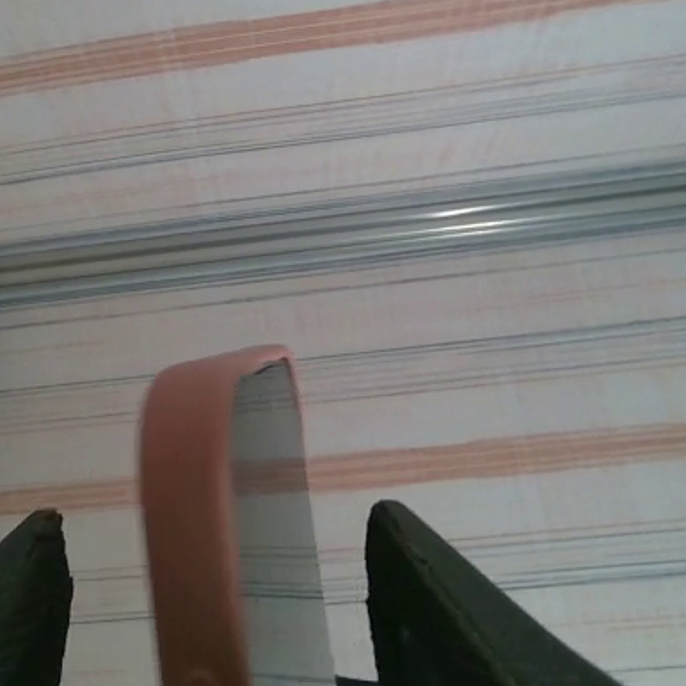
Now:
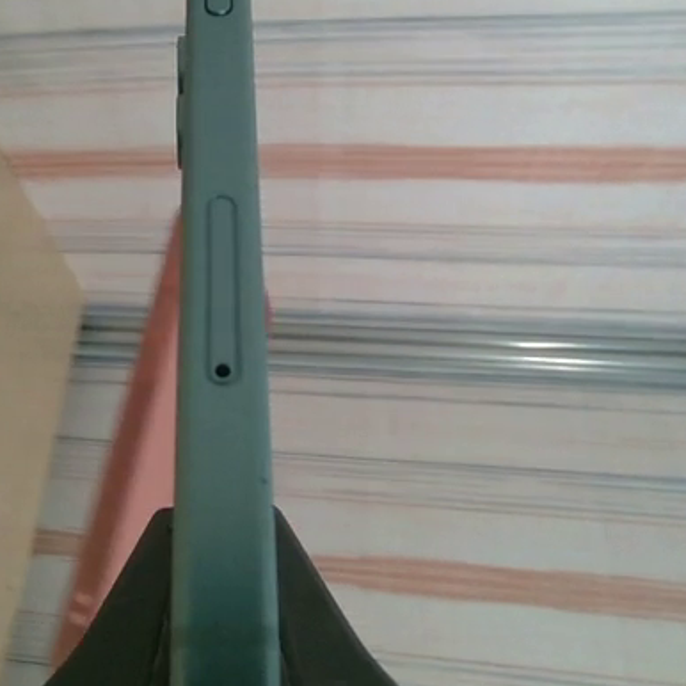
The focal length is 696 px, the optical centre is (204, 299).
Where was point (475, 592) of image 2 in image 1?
[398, 477]
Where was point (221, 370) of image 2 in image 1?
moved
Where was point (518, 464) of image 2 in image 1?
[427, 341]
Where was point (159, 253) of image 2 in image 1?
[17, 182]
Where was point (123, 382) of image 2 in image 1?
[16, 326]
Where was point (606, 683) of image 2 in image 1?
[530, 539]
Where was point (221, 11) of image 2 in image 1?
moved
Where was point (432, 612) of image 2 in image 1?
[358, 504]
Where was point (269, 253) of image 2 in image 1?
[133, 164]
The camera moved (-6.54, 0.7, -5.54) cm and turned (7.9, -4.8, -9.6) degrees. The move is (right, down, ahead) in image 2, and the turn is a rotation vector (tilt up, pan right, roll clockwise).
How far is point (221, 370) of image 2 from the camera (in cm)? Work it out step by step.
Match in image 1: it moved, so can't triangulate
Estimated depth: about 8.0 cm
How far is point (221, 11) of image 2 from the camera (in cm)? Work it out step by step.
Match in image 1: it moved, so can't triangulate
Estimated depth: about 10.3 cm
